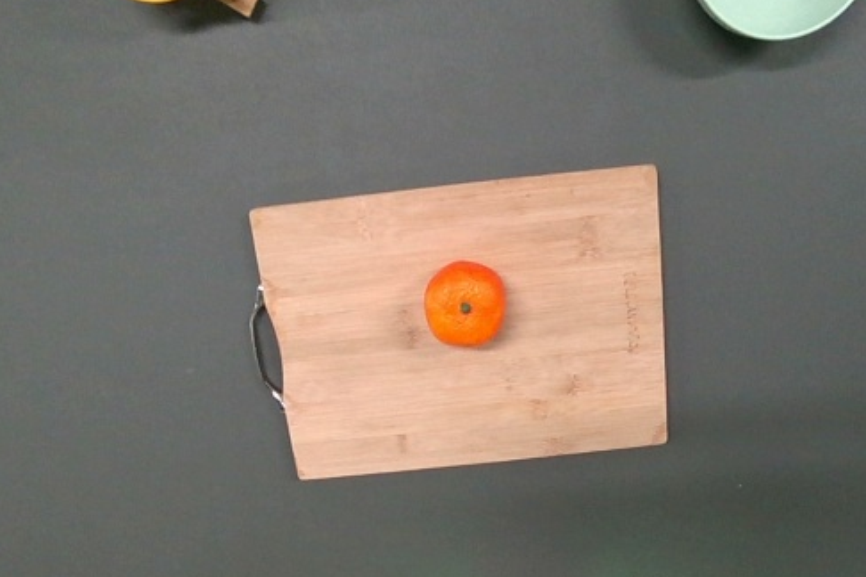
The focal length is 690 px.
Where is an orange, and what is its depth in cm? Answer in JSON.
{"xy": [465, 291], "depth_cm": 51.9}
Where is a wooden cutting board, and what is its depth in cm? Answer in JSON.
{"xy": [569, 380], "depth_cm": 59.3}
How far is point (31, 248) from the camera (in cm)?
57.5
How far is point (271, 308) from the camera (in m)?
0.576
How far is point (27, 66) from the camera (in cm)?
53.9
